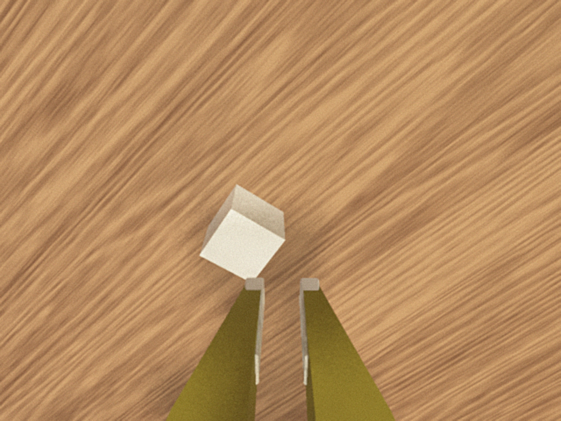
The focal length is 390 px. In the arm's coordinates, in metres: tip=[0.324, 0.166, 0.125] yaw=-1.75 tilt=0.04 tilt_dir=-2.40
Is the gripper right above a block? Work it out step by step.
Block: at (244, 234)
Spot straight below the gripper: (279, 226)
Error right in the picture ≈ -0.015 m
Error up in the picture ≈ 0.010 m (measured in the arm's xy plane; from this camera angle, the point appears below the landing spot)
Picture right, in the arm's axes = (cos(yaw), sin(yaw)) = (cos(-1.75), sin(-1.75)) = (-0.178, -0.984)
Picture up, in the arm's axes = (-sin(yaw), cos(yaw)) = (0.984, -0.178)
Move = error right · picture right + error up · picture up = -0.015 · (-0.178, -0.984) + 0.010 · (0.984, -0.178) = (0.013, 0.013) m
Target = tip + move = (0.324, 0.166) + (0.013, 0.013) = (0.337, 0.179) m
Length of the move = √(0.013² + 0.013²) = 0.018 m
Lined up (within 0.02 m)? 0.018 < 0.02, so yes
